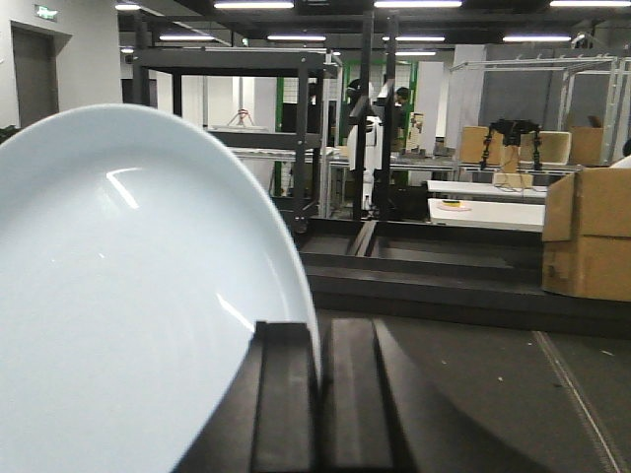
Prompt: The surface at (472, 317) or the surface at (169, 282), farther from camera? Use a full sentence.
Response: In this photo, of the surface at (472, 317) and the surface at (169, 282), the more distant one is the surface at (472, 317).

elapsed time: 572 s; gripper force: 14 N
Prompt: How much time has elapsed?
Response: 572 seconds

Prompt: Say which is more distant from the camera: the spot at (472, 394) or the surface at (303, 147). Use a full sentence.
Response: In terms of distance to the camera, between the spot at (472, 394) and the surface at (303, 147) the larger belongs to the surface at (303, 147).

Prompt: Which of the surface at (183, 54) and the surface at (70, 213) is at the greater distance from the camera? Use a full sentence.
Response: Comparing the surface at (183, 54) with the surface at (70, 213), the object at greater depth is the surface at (183, 54).

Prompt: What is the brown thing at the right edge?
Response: It is a stack of cardboard boxes.

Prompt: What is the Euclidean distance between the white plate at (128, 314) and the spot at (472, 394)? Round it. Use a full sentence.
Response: Measured point to point, the white plate at (128, 314) and the spot at (472, 394) are 72 centimetres apart.

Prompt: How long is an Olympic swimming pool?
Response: An Olympic swimming pool is 50 metres long.

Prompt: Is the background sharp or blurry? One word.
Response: Sharp

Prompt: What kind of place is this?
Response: An indoor workshop or lab

